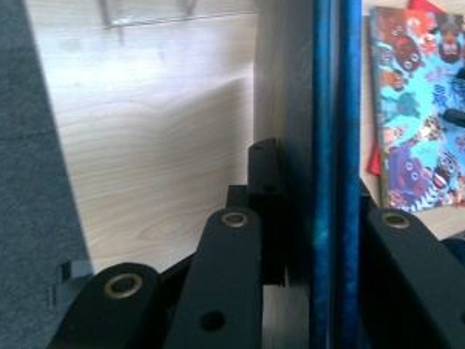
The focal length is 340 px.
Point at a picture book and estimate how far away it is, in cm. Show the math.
Position in the image: (442, 170)
Endpoints: (444, 12), (449, 203)
Span in the image = √((449 - 444)² + (203 - 12)²) = 191 px
Real span ≈ 25.6 cm
Depth = focal length × real span / span in the image = 340 × 25.6 / 191 = 45.6 cm
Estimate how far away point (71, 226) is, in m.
0.887
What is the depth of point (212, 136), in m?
0.352
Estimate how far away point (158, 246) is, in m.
0.333
